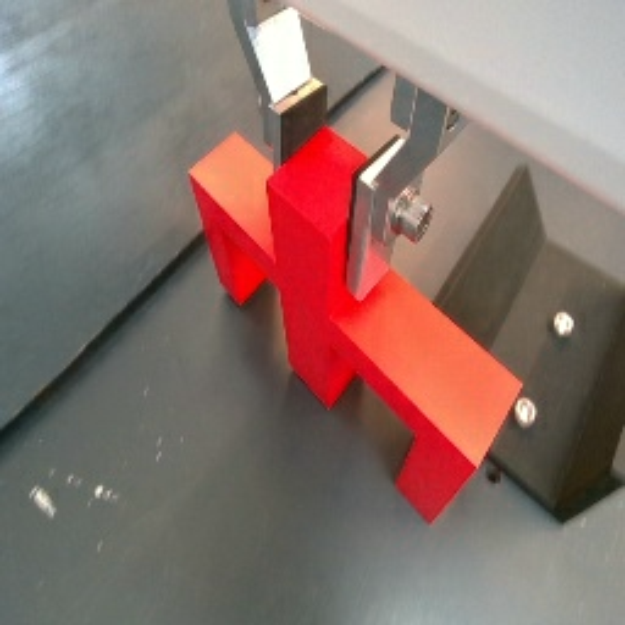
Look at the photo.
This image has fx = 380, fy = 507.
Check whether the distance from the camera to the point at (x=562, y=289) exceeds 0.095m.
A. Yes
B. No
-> A
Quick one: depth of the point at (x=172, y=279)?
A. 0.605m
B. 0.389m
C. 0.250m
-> C
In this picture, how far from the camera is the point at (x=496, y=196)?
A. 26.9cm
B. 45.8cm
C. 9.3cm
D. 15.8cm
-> A
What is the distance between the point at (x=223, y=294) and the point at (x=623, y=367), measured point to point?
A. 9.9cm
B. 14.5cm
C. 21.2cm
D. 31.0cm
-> C
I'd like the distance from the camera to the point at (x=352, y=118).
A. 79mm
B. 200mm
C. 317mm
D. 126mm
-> C
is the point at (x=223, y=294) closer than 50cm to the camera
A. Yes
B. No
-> A
